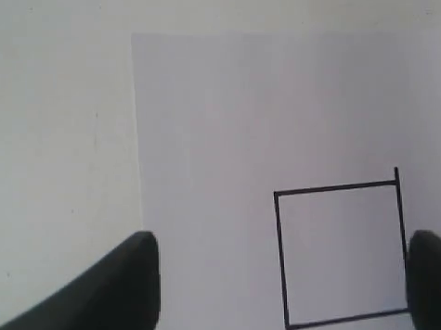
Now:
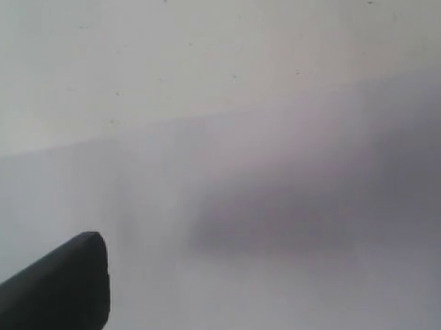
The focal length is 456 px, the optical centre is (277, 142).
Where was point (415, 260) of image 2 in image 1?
[348, 128]
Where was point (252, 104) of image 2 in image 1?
[277, 37]
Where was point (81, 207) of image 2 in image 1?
[185, 70]
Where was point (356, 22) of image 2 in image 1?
[333, 7]
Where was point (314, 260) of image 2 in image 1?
[298, 119]
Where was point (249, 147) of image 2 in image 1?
[272, 58]
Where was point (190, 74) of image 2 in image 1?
[249, 16]
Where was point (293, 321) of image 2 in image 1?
[283, 148]
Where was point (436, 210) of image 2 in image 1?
[361, 105]
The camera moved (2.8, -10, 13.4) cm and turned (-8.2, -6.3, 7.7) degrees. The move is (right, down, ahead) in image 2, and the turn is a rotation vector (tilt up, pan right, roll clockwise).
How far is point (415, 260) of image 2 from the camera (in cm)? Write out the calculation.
In image 1: (348, 128)
Lens distortion: small
Without the rotation = (348, 128) rotated by (8.2, 6.3, -7.7) degrees = (395, 48)
Parallax in y = 48 - 260 = -212 px
Pixels from centre = 48 - 142 = -94 px
Depth = (focal length * move down - pixels from centre * move ahead) / parallax = (456 * (-10) - (-94) * 13.4) / (-212) = (-4560 - (-1259.6)) / (-212) = -3300.4 / (-212) = 15.6 cm
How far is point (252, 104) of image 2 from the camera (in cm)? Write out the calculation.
In image 1: (277, 37)
Lens distortion: small
Without the rotation = (277, 37) rotated by (8.2, 6.3, -7.7) degrees = (309, -38)
Parallax in y = -38 - 104 = -142 px
Pixels from centre = -38 - 142 = -180 px
Depth = (focal length * move down - pixels from centre * move ahead) / parallax = (456 * (-10) - (-180) * 13.4) / (-142) = (-4560 - (-2412)) / (-142) = -2148 / (-142) = 15.1 cm
